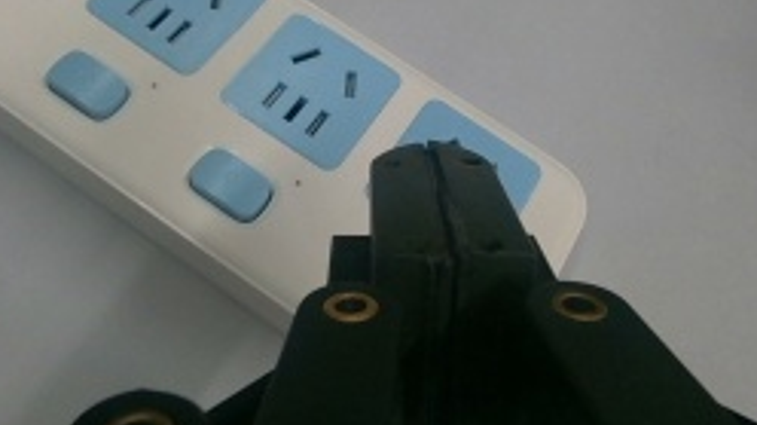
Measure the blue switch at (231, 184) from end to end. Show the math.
Physical span ≈ 1.8 cm
Edge pixels: (200, 162), (264, 209)
Apparent span = √((264 − 200)² + (209 − 162)²) = 79 px
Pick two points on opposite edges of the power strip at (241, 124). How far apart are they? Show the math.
Physical span ≈ 7.2 cm
Edge pixels: (166, 242), (316, 8)
Apparent span = √((316 − 166)² + (242 − 8)²) = 278 px
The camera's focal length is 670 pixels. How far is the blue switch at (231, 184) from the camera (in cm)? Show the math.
Distance = focal length × physical span ÷ apparent span = 670 × 1.8 ÷ 79 = 15.3 cm
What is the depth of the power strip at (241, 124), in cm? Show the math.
Distance = focal length × physical span ÷ apparent span = 670 × 7.2 ÷ 278 = 17.4 cm
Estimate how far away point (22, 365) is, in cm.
15.6
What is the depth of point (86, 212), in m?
0.17
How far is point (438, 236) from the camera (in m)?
0.08
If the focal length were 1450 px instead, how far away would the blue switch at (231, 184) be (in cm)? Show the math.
Distance = focal length × physical span ÷ apparent span = 1450 × 1.8 ÷ 79 = 33.0 cm
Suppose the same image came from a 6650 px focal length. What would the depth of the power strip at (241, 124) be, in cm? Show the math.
Distance = focal length × physical span ÷ apparent span = 6650 × 7.2 ÷ 278 = 172.2 cm
